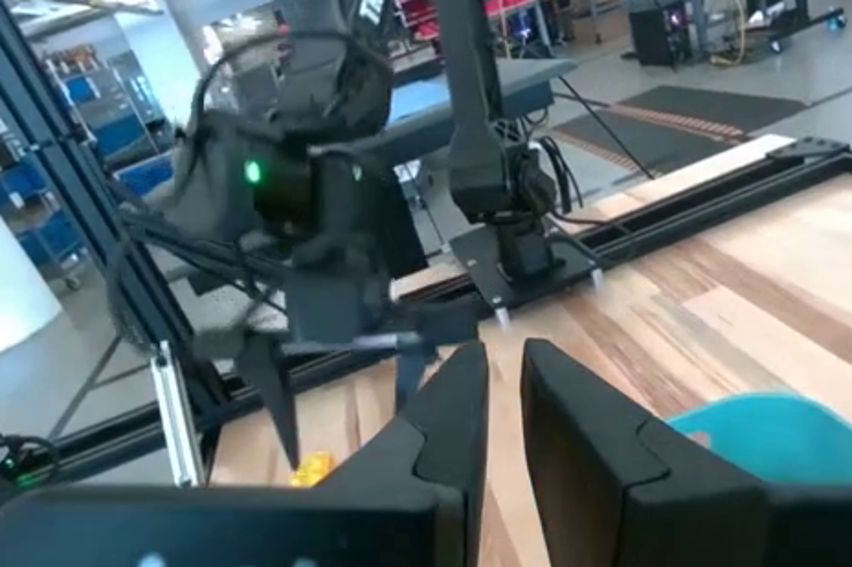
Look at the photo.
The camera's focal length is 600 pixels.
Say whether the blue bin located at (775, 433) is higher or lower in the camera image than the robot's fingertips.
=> lower
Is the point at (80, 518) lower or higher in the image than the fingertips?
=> lower
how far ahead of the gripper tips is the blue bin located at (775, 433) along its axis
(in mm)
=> 159 mm
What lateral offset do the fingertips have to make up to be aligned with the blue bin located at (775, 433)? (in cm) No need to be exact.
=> 16 cm right
